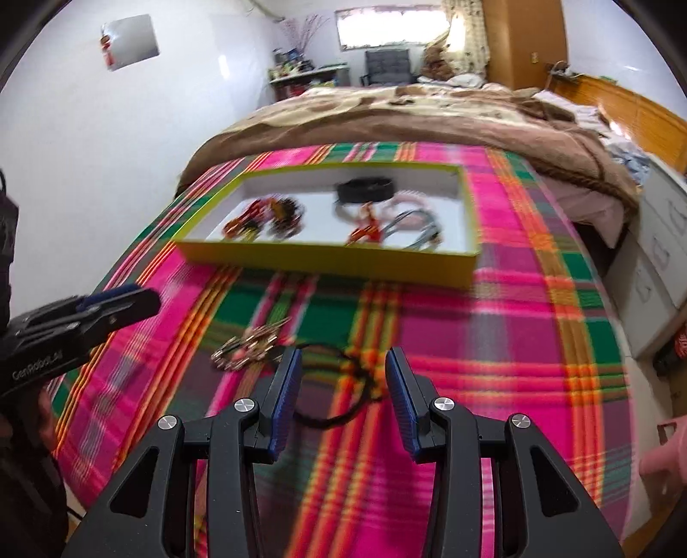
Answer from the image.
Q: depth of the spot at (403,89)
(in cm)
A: 110.4cm
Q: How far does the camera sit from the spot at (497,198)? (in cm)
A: 24.4cm
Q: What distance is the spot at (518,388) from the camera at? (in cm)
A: 11.9cm
